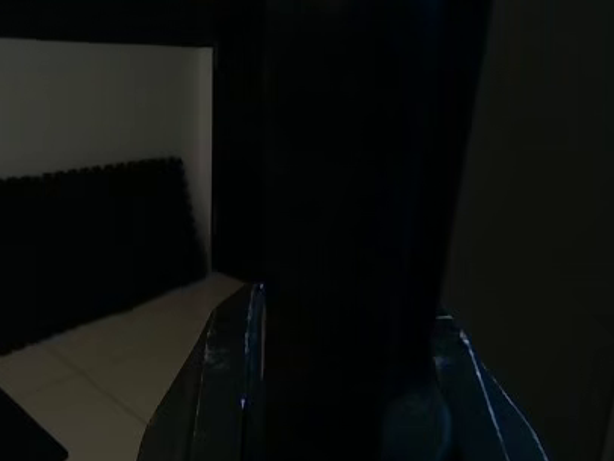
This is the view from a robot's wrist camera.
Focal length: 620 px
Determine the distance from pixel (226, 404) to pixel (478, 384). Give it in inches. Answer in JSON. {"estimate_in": 1.2}
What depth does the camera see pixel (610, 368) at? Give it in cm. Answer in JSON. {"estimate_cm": 80.1}
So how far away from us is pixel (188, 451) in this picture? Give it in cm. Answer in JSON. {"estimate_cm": 6.6}
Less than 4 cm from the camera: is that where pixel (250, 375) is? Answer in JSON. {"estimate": false}
